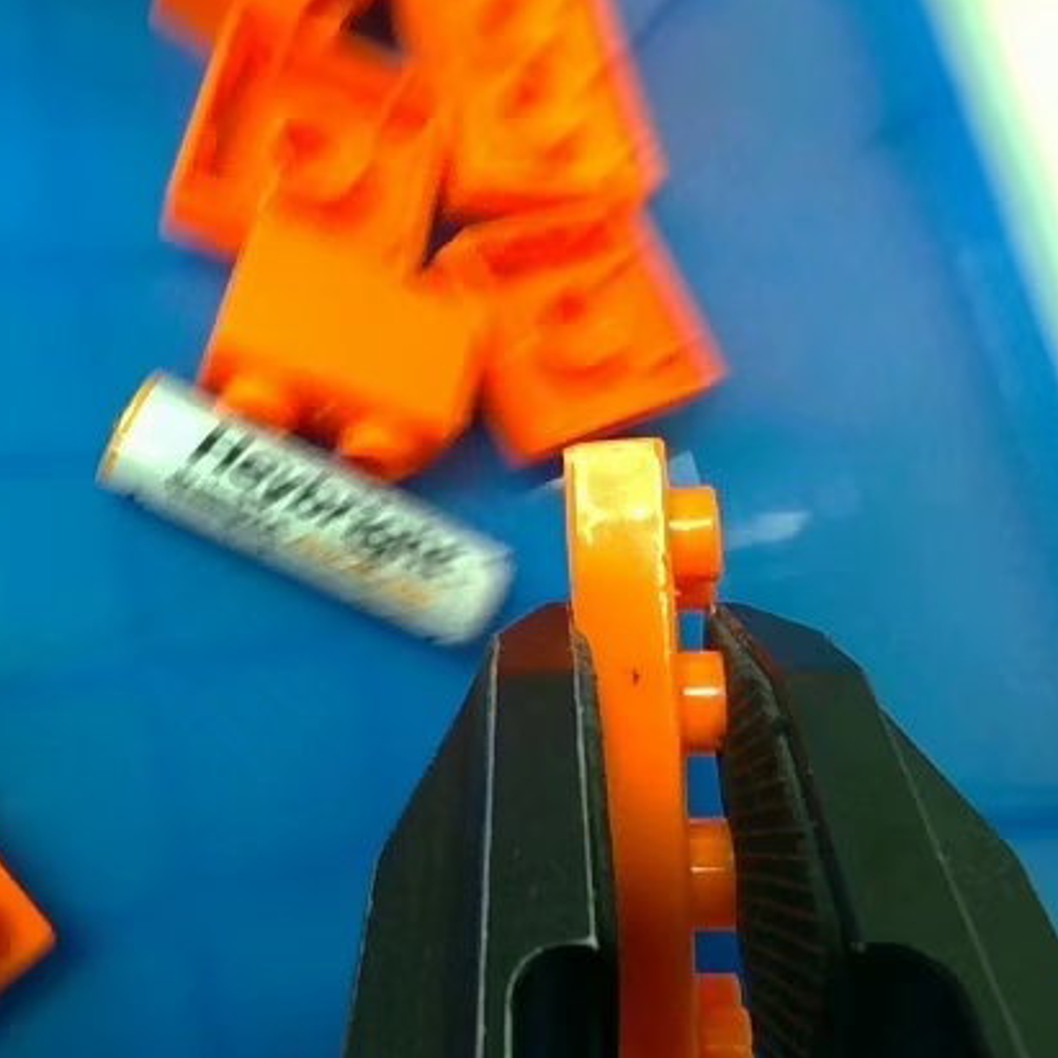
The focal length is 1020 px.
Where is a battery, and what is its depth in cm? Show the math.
Pixel: (222, 474)
Edge pixels: (119, 422), (495, 610)
Span in pixels = √((495 − 119)² + (610 − 422)²) = 420 px
Real span ≈ 5.1 cm
Depth = focal length × real span / span in pixels = 1020 × 5.1 / 420 = 12.4 cm
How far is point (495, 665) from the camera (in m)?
0.084
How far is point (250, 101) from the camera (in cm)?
13.6
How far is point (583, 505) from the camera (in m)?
0.095
